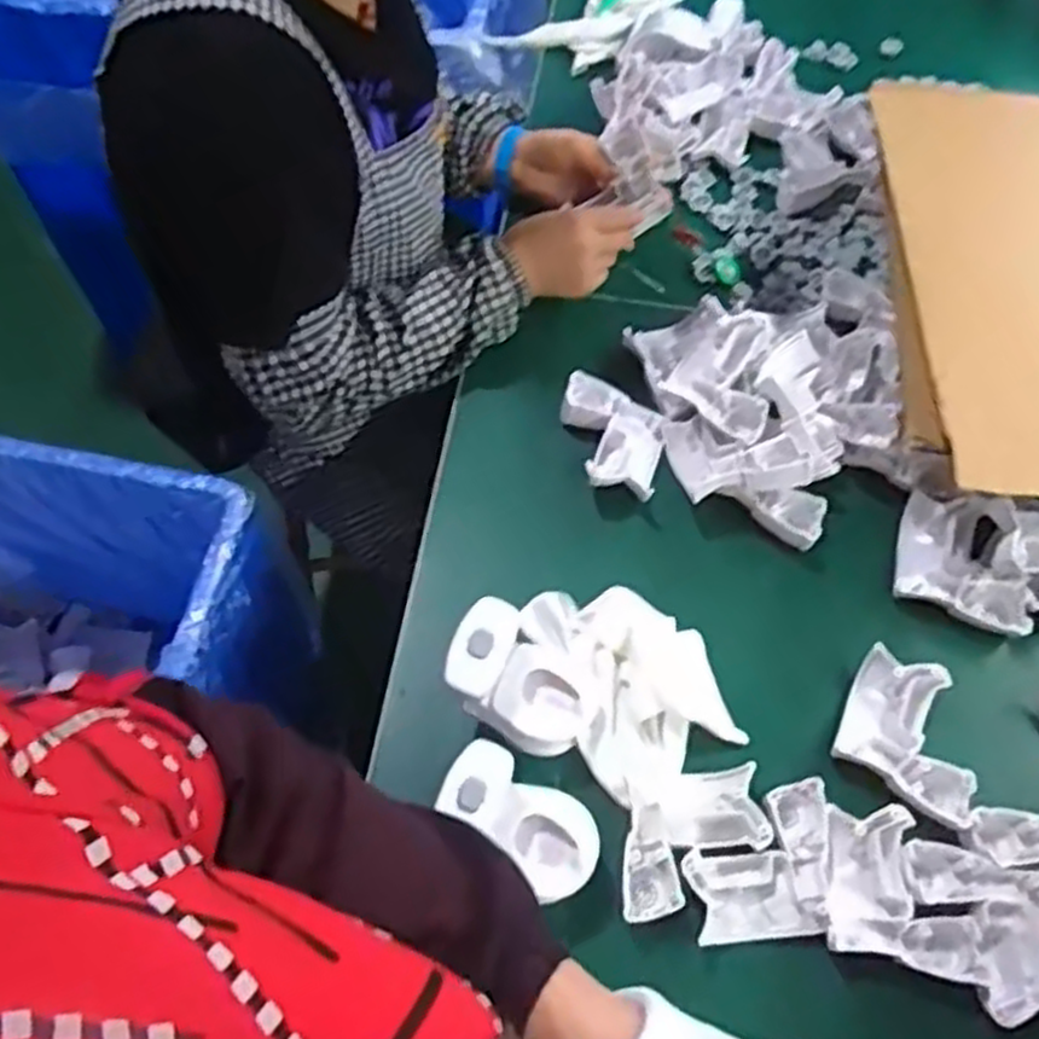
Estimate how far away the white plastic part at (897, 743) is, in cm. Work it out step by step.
Endpoints: (834, 738), (976, 792)
Actual span ≈ 11.1 cm
Apparent span = √((976 - 834)² + (792 - 738)²) = 152 px
Focal length ≈ 900 px
Depth = focal length · actual span / apparent span = 900 · 11.1 / 152 = 65.7 cm
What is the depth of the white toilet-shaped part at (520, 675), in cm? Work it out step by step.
Endpoints: (544, 593), (544, 757)
Actual span ≈ 11.5 cm
Apparent span = 757 - 593 = 164 px
Depth = focal length · actual span / apparent span = 900 · 11.5 / 164 = 63.1 cm
